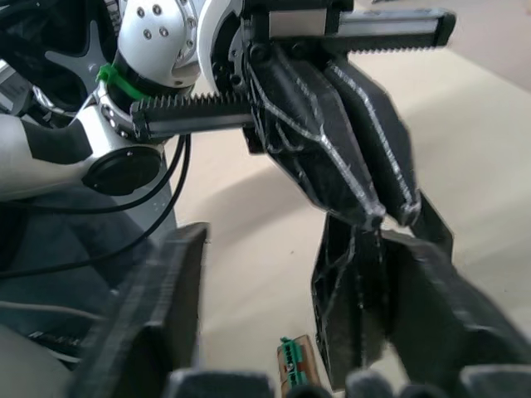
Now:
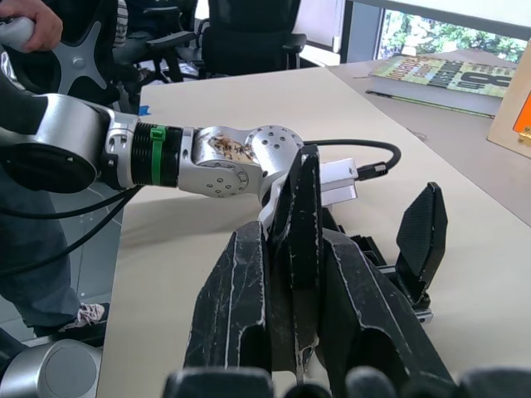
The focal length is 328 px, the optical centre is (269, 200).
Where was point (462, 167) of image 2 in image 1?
[498, 65]
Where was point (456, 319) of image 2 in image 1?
[503, 254]
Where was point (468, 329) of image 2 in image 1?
[517, 262]
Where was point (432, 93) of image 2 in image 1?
out of view
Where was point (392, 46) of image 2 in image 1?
out of view
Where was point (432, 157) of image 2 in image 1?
[460, 63]
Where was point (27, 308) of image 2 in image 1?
hidden
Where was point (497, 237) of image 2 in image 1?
out of view
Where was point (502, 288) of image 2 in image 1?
out of view
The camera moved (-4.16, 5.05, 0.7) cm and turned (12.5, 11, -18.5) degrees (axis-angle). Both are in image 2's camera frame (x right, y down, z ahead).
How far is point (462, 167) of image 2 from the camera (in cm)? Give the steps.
Match in image 1: (498, 65)
Lens distortion: small
With the camera's turn undone = (498, 65) rotated by (-12.5, -11, 18.5) degrees = (424, 209)
Shift in y = 209 - 167 = 42 px
Pixels from centre = 209 - 200 = 9 px
Depth = (focal length * move down - pixels from centre * move ahead) / shift = (328 * 5.05 - 9 * 0.7) / 42 = (1656.4 - 6.3) / 42 = 1650.1 / 42 = 39.3 cm
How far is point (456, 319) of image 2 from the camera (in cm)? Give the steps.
Match in image 1: (503, 254)
Lens distortion: small
With the camera's turn undone = (503, 254) rotated by (-12.5, -11, 18.5) degrees = (395, 382)
Shift in y = 382 - 319 = 63 px
Pixels from centre = 382 - 200 = 182 px
Depth = (focal length * move down - pixels from centre * move ahead) / shift = (328 * 5.05 - 182 * 0.7) / 63 = (1656.4 - 127.4) / 63 = 1529 / 63 = 24.3 cm
